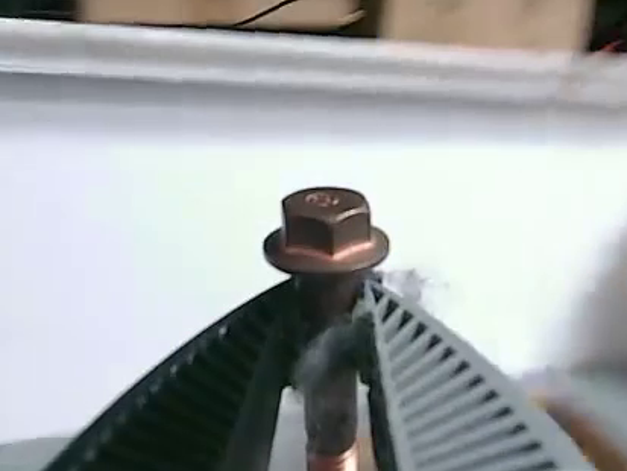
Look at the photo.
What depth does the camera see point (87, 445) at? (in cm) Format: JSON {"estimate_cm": 9.1}
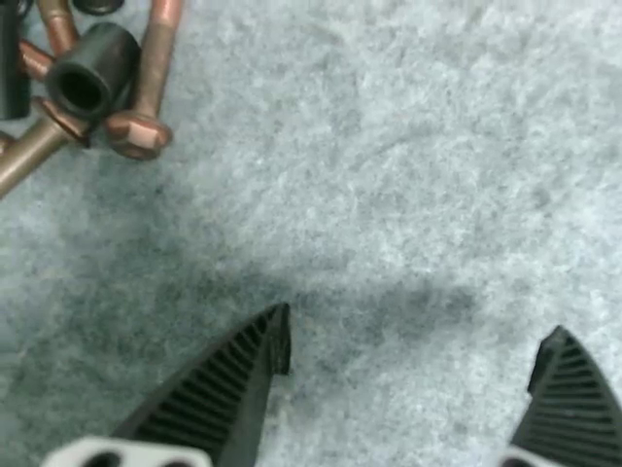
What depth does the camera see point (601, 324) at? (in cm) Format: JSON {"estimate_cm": 13.5}
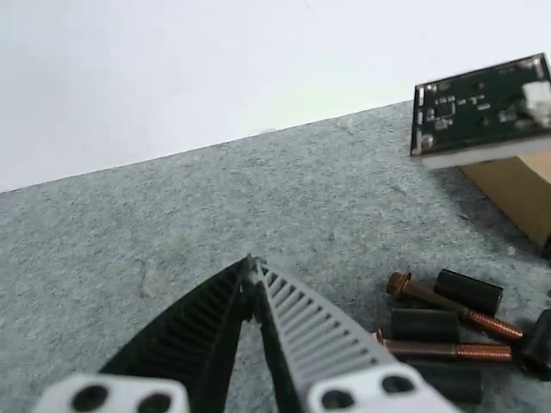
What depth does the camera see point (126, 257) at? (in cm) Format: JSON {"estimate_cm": 31.9}
